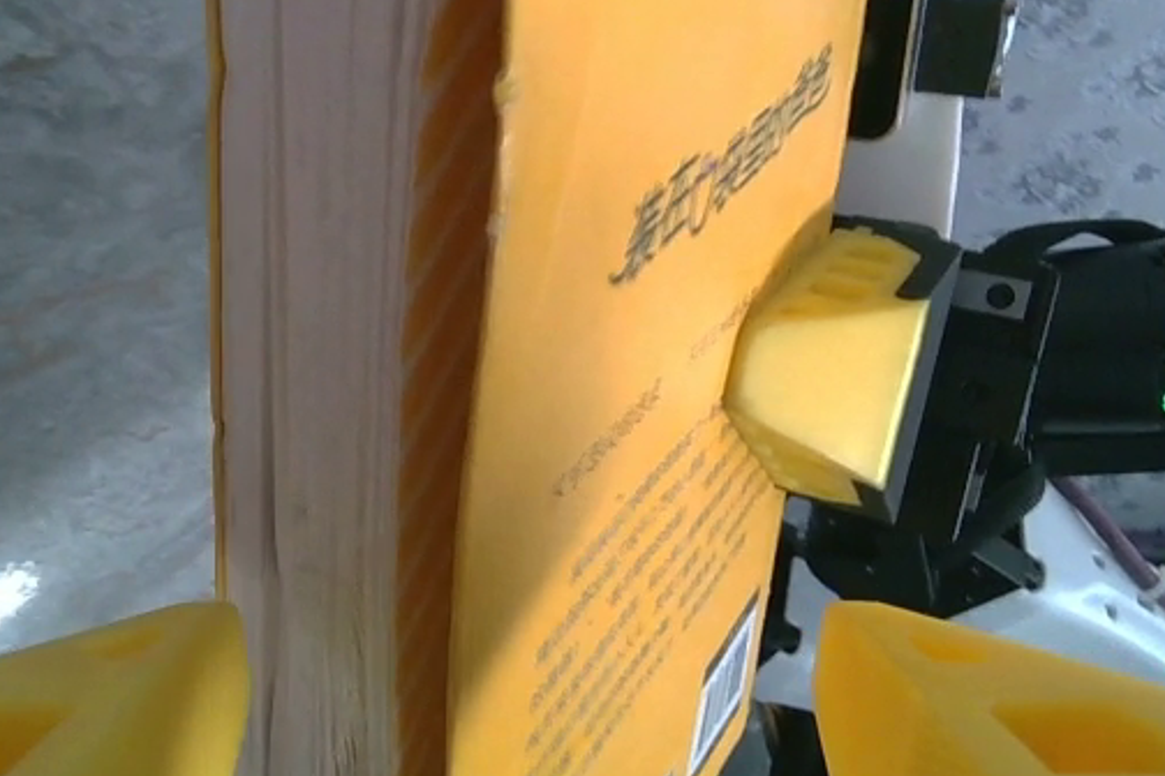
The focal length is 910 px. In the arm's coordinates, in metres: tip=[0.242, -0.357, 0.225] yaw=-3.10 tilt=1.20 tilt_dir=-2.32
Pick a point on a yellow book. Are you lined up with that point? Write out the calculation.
Yellow book: at (535, 1)
Going straight down, the gripper lands at: (513, 653)
Error right in the image ≈ -0.034 m, after correcting for the viewing angle (in raw pixels, the point is right of the landing spot)
Error up in the image ≈ 0.050 m
Image right, in the arm's axes = (cos(yaw), sin(yaw)) = (cos(-3.10), sin(-3.10)) = (-0.999, -0.042)
Image up, in the arm's axes = (-sin(yaw), cos(yaw)) = (0.042, -0.999)
Move = error right × image right + error up × image up = -0.034 × (-0.999, -0.042) + 0.050 × (0.042, -0.999) = (0.036, -0.049) m
Goal = tip + move = (0.242, -0.357) + (0.036, -0.049) = (0.278, -0.406) m
Distance to move = √(0.036² + (-0.049)²) = 0.061 m
Lined up (within 0.02 m)? 0.061 ≥ 0.02, so no
